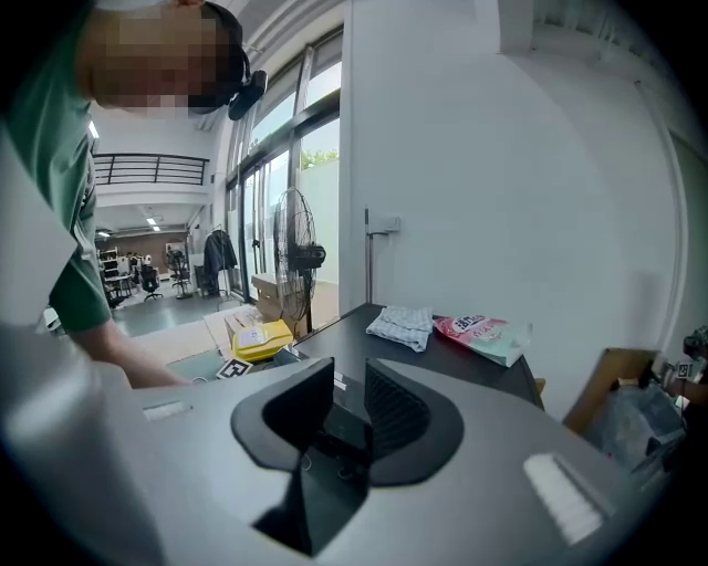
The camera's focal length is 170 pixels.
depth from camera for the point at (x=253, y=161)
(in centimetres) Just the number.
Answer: 201.6
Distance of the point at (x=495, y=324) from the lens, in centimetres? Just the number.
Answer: 36.0
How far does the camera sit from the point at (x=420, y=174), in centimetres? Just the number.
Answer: 74.0
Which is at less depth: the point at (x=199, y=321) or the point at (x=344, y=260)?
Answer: point at (x=344, y=260)
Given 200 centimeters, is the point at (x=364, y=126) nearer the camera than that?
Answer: yep
